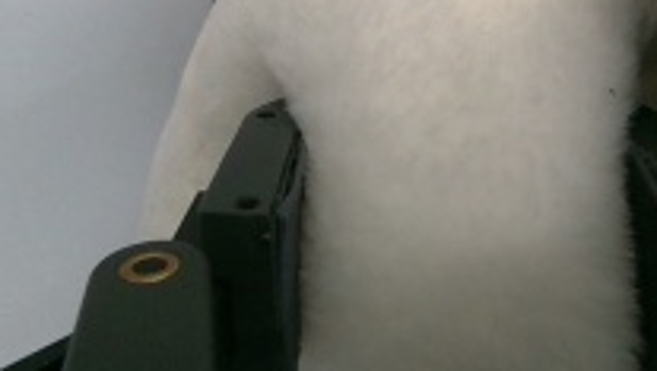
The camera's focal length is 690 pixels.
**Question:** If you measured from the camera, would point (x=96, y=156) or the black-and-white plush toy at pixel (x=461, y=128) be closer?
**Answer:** The black-and-white plush toy at pixel (x=461, y=128).

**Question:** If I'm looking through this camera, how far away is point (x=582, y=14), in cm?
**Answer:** 8.7 centimeters.

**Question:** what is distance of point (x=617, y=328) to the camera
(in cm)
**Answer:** 8.2 centimeters.

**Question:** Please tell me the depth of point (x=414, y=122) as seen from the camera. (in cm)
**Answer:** 8.7 centimeters.

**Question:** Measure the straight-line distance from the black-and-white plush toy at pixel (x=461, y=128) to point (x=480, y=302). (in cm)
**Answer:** 2.1 centimeters.

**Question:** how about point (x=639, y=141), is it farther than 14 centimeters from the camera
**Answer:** No.

